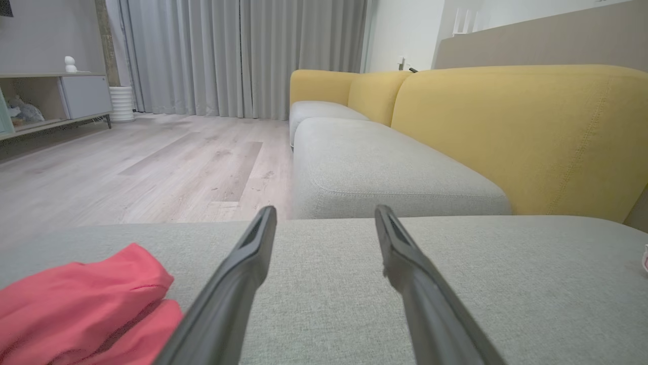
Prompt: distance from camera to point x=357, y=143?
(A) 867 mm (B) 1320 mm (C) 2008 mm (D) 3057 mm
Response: (A)

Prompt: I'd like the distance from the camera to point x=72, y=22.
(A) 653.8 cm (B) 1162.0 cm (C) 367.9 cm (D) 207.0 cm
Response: (D)

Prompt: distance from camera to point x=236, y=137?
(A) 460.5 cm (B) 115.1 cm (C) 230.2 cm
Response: (C)

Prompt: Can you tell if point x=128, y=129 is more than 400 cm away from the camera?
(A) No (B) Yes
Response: (A)

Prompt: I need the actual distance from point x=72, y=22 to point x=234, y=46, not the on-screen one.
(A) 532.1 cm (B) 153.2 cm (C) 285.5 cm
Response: (B)

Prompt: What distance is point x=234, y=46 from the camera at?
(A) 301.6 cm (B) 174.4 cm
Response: (A)

